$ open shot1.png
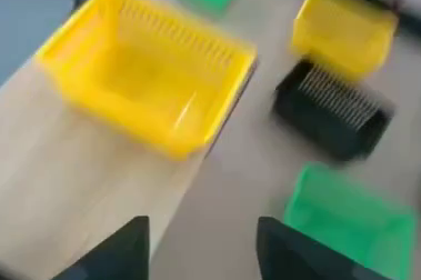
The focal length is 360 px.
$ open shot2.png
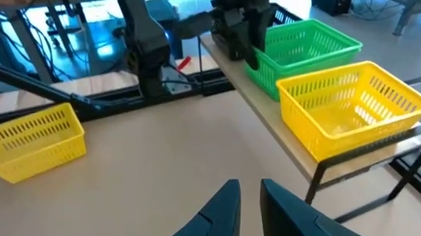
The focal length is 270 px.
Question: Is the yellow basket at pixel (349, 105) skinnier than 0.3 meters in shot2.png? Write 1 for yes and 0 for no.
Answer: 1

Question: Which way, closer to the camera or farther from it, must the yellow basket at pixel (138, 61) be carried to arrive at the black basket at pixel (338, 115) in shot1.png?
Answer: Farther.

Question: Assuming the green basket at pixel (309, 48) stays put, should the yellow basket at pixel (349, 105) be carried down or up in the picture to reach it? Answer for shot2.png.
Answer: Up.

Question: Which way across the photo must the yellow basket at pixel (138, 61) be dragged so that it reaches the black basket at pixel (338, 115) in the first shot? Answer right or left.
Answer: Right.

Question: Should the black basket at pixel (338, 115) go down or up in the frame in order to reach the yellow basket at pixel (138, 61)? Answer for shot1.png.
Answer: Up.

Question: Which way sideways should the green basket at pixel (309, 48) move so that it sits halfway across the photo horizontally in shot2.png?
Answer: Left.

